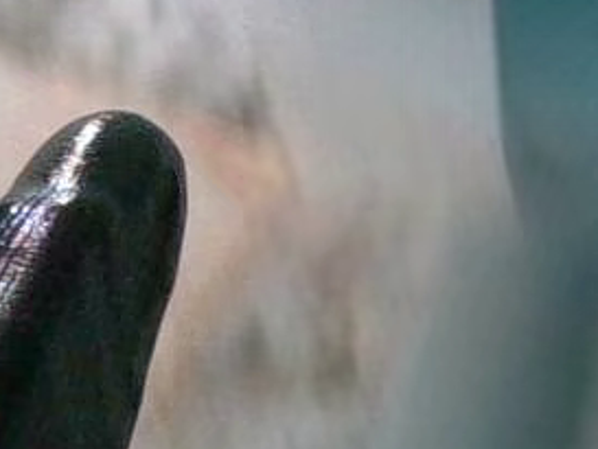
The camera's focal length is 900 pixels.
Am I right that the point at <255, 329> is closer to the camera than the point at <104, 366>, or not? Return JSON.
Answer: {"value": false}
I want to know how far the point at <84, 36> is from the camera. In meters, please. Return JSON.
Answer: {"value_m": 0.575}
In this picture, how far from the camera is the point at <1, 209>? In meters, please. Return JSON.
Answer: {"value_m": 0.079}
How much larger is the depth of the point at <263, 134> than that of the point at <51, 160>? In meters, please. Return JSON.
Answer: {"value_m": 0.426}
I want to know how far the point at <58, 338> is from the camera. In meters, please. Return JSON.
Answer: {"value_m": 0.070}
